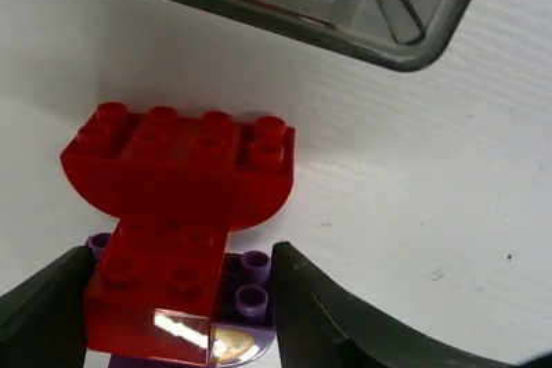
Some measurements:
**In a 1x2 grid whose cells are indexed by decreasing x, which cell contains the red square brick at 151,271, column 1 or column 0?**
column 1

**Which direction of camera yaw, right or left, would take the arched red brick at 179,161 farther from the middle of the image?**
right

